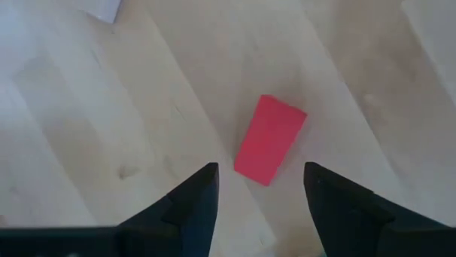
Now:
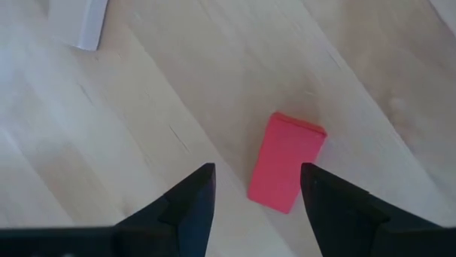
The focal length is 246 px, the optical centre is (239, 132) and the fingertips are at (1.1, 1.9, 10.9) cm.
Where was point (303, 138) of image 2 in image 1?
[287, 119]
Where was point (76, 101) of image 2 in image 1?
[88, 68]
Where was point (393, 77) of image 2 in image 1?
[370, 77]
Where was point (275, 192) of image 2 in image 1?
[258, 165]
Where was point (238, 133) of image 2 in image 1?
[232, 110]
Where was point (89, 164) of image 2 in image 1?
[94, 131]
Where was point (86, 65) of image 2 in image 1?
[103, 35]
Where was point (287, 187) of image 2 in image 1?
[269, 162]
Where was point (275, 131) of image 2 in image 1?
[264, 112]
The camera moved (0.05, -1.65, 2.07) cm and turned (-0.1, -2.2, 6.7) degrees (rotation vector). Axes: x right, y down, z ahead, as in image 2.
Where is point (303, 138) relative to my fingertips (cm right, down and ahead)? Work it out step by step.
Same point in image 1: (287, 119)
Lens distortion: small
Without the rotation = (287, 119) rotated by (0.1, 2.2, -6.7) degrees = (295, 112)
Disparity in y = 112 − 138 = -26 px
Pixels from centre = 112 − 132 = -20 px
Depth = (focal length × move down − pixels from centre × move ahead) ÷ disparity = (246 × (-1.65) − (-20) × 2.07) ÷ (-26) = (-405.9 − (-41.4)) ÷ (-26) = -364.5 ÷ (-26) = 14.0 cm
Right of the camera = (x − centre x) × depth ÷ focal length = (303 − 239) × 14.0 ÷ 246 = 3.6 cm
Down from the camera = (y − centre y) × depth ÷ focal length = (138 − 132) × 14.0 ÷ 246 = 0.3 cm
From the fingertips = (right, down, depth) − fingertips = (3.6, 0.3, 14.0) − (1.1, 1.9, 10.9) = (2.5, -1.6, 3.1) cm
If I closed now, would that point be between the fingertips? no
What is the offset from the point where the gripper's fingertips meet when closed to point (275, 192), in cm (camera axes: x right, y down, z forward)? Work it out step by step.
Same point in image 1: (258, 165)
Lens distortion: small
Without the rotation = (258, 165) rotated by (0.1, 2.2, -6.7) degrees = (271, 162)
Disparity in y = 162 − 192 = -30 px
Pixels from centre = 162 − 132 = 30 px
Depth = (focal length × move down − pixels from centre × move ahead) ÷ disparity = (246 × (-1.65) − 30 × 2.07) ÷ (-30) = (-405.9 − 62.1) ÷ (-30) = -468 ÷ (-30) = 15.6 cm
Right of the camera = (x − centre x) × depth ÷ focal length = (275 − 239) × 15.6 ÷ 246 = 2.3 cm
Down from the camera = (y − centre y) × depth ÷ focal length = (192 − 132) × 15.6 ÷ 246 = 3.8 cm
From the fingertips = (right, down, depth) − fingertips = (2.3, 3.8, 15.6) − (1.1, 1.9, 10.9) = (1.2, 1.9, 4.7) cm
If I closed now, would that point be between the fingertips? no
